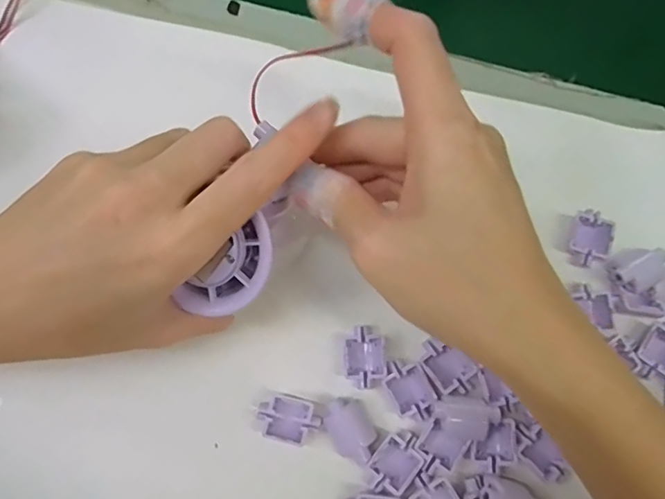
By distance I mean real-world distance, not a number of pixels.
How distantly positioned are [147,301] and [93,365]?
0.275ft

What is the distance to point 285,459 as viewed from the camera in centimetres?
23.2

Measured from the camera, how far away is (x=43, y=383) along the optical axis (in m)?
0.236

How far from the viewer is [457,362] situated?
23.8 centimetres

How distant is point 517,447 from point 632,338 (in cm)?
7.9

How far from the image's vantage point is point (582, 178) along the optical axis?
26.5 cm

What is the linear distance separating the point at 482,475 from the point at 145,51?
0.279 meters

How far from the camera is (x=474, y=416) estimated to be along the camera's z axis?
22.1cm

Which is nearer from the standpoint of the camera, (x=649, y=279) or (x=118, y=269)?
(x=118, y=269)

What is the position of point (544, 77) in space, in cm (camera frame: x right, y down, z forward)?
(12.4, -10.0, 29.0)

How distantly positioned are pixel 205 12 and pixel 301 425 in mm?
242

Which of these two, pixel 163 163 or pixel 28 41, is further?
pixel 28 41

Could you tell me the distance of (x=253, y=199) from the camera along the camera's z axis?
17.4 cm

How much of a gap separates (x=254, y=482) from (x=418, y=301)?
0.133 metres

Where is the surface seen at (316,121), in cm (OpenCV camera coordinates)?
(-0.6, -4.6, 18.0)

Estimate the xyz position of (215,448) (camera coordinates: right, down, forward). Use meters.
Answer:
(-0.054, 0.093, 0.231)

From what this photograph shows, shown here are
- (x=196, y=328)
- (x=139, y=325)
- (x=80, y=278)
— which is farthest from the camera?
(x=196, y=328)

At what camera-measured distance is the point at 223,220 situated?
0.566 feet

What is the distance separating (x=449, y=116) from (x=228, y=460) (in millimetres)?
181

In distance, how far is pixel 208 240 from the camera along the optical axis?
0.174 metres

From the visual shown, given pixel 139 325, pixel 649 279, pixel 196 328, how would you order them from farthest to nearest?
pixel 649 279 > pixel 196 328 > pixel 139 325

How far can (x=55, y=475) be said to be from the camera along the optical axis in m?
0.229

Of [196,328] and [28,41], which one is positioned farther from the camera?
[28,41]
